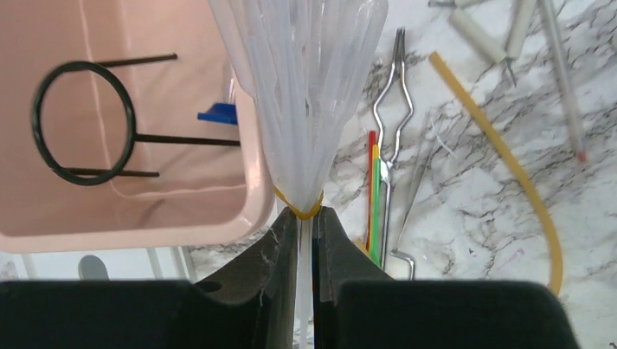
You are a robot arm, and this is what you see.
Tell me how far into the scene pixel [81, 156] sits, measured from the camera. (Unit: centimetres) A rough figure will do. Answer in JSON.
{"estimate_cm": 32}
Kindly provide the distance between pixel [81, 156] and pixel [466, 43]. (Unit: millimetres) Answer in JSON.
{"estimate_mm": 333}
